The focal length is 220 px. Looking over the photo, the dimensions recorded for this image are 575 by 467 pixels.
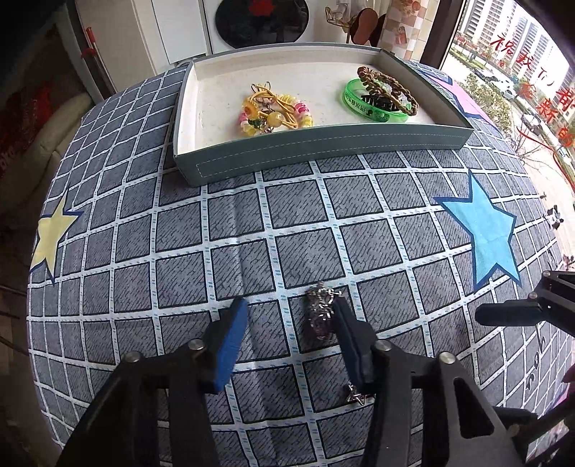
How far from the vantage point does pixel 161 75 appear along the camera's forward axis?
245 mm

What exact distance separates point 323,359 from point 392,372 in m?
0.062

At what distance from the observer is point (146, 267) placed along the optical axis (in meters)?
0.134

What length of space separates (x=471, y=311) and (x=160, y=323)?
225 mm

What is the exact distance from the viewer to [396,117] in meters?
0.175

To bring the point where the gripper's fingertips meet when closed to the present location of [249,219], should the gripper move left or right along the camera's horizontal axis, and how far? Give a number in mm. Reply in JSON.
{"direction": "left", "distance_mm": 27}

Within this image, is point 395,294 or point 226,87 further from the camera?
point 226,87

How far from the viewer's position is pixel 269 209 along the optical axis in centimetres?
15.0

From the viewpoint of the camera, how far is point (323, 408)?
0.104m

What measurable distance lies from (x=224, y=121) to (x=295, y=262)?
0.154 m

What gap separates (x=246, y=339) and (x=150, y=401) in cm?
7.1

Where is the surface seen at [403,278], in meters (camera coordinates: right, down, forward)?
(0.076, 0.022, 0.133)

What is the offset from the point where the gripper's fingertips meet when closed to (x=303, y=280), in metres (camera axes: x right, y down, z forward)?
(0.009, -0.014, 0.002)

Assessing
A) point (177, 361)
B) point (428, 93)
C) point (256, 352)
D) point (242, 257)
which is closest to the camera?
point (177, 361)

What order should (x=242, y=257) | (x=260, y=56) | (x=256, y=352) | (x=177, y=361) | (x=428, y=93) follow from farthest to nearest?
(x=260, y=56) → (x=428, y=93) → (x=242, y=257) → (x=256, y=352) → (x=177, y=361)

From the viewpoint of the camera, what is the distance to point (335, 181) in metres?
0.159

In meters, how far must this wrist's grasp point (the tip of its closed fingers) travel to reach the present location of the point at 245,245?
0.046

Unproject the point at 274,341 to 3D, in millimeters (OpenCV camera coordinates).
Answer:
(-9, 55, 119)

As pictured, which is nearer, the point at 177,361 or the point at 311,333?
the point at 177,361

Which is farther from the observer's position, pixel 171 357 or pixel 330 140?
pixel 330 140

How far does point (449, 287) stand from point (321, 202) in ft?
0.379

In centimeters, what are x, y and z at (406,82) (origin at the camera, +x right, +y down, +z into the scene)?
(16.7, -23.3, 21.9)

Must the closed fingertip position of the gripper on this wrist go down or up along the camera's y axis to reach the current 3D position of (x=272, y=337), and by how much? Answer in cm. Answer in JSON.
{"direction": "down", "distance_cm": 1.8}

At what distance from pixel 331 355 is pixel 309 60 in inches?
14.05

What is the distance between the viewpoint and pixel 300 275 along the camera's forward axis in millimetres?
134

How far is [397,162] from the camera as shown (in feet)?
0.560

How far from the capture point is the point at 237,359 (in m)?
0.115
